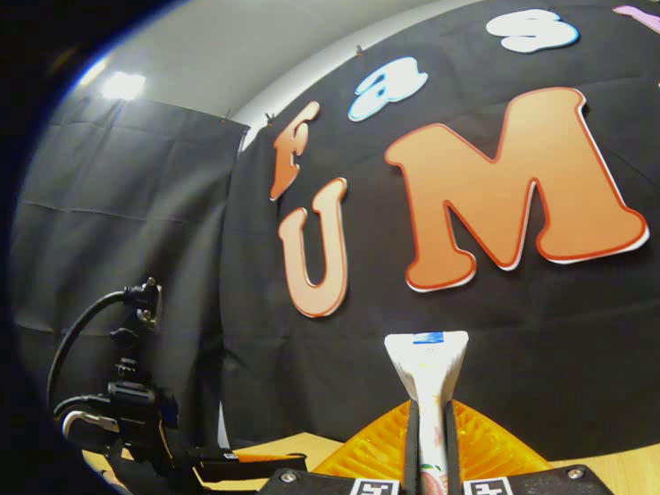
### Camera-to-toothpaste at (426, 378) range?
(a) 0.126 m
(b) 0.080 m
a

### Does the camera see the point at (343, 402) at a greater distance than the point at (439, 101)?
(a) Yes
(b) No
a

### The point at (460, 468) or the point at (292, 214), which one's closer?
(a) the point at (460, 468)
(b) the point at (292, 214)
a

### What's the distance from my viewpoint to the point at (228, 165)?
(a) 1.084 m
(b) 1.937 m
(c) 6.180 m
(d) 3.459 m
a

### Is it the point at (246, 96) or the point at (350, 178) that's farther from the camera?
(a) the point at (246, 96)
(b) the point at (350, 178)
a

